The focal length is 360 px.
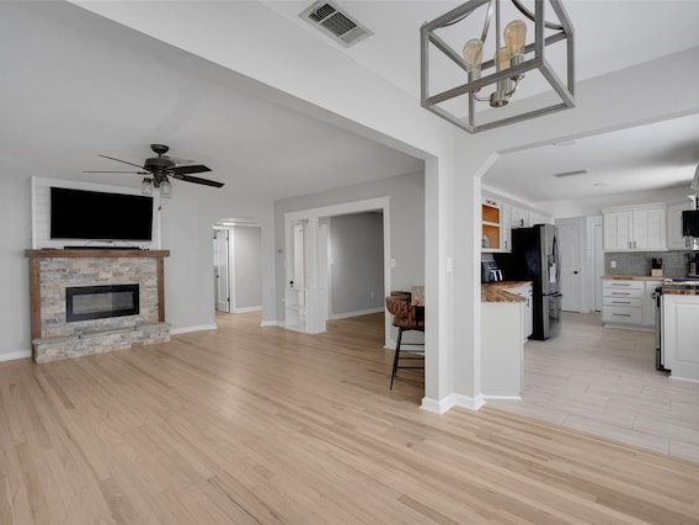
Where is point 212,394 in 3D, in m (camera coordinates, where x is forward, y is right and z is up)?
(3.62, -1.36, -1.32)

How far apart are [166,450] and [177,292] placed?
4694 millimetres

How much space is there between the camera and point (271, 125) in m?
3.32

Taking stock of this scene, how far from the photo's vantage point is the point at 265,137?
3.66 meters

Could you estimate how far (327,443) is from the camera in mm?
2617

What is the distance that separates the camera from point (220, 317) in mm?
8647

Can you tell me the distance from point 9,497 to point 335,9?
328 centimetres

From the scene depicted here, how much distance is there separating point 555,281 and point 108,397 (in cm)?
632

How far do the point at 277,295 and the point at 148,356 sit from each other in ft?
8.96

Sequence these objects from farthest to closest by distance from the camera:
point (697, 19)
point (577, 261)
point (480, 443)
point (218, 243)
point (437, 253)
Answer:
1. point (218, 243)
2. point (577, 261)
3. point (437, 253)
4. point (480, 443)
5. point (697, 19)

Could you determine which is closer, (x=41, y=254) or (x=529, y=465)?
(x=529, y=465)

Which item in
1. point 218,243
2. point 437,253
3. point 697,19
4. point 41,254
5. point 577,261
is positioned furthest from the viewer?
point 218,243

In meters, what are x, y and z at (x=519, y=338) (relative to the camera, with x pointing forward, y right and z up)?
(3.32, 1.59, -0.70)

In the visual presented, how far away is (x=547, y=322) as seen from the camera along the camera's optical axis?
5.58 metres

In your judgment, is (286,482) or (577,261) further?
(577,261)

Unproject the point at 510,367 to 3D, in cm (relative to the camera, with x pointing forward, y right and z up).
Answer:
(334, 151, -99)

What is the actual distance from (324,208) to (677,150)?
4915 mm

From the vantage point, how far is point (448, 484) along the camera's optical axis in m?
2.10

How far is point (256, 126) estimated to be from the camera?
336cm

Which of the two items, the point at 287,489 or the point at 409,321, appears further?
the point at 409,321

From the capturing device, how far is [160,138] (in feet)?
12.1

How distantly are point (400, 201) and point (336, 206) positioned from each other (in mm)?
1319

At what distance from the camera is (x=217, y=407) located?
3.30m
